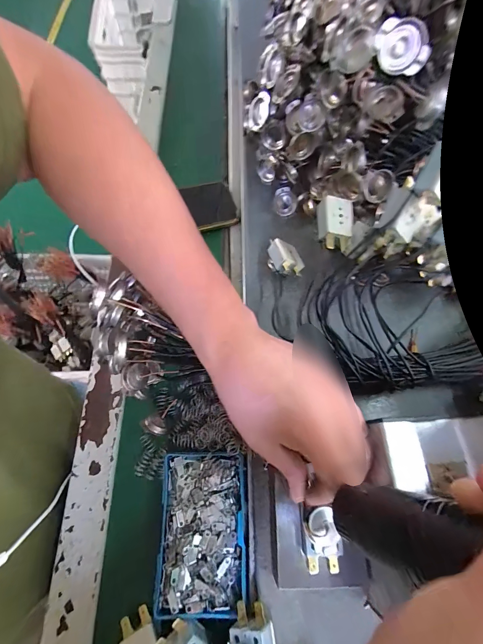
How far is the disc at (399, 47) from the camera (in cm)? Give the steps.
Edges: (407, 17), (407, 77)
Physical span ≈ 4.4 cm
Span in the image = 77 - 17 = 60 px
Focal length ≈ 290 px
Depth = focal length * physical span / span in the image = 290 * 4.4 / 60 = 21.3 cm
